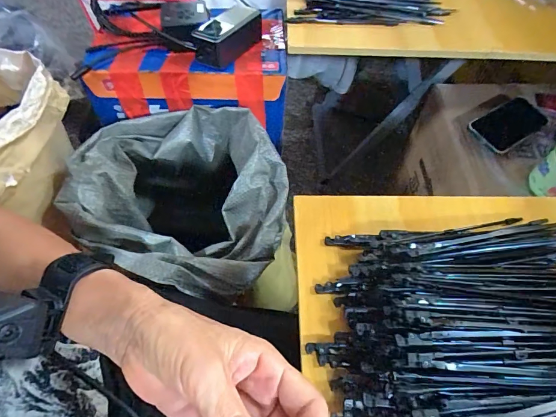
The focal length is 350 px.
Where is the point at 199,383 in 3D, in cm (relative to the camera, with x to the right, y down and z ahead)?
(-4.0, 9.0, 17.8)

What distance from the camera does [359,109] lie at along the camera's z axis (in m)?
1.167

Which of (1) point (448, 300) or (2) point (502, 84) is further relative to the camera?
(2) point (502, 84)

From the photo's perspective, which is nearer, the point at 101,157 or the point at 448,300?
the point at 448,300

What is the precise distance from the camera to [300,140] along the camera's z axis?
1.139 m

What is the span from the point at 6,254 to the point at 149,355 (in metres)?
0.151

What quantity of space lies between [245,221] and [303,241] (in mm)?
187

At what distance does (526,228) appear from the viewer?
331mm

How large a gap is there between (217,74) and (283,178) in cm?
20.7

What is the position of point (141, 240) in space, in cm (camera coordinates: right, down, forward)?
(-18.9, 4.5, 48.6)

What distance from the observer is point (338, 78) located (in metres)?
1.049

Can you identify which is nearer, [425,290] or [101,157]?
[425,290]

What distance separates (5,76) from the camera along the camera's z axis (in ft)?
1.483

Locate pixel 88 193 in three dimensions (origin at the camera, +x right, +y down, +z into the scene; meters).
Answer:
(-0.266, -0.020, 0.496)

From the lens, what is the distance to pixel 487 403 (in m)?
0.230

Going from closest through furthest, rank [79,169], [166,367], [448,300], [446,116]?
[166,367]
[448,300]
[79,169]
[446,116]

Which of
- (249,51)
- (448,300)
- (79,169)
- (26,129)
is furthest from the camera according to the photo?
(249,51)

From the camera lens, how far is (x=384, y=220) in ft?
1.158

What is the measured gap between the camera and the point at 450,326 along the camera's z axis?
0.252 m

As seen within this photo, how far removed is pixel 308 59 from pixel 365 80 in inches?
11.32

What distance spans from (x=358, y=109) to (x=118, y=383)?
105.1cm

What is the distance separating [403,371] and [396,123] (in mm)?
686

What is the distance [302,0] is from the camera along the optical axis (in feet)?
1.899
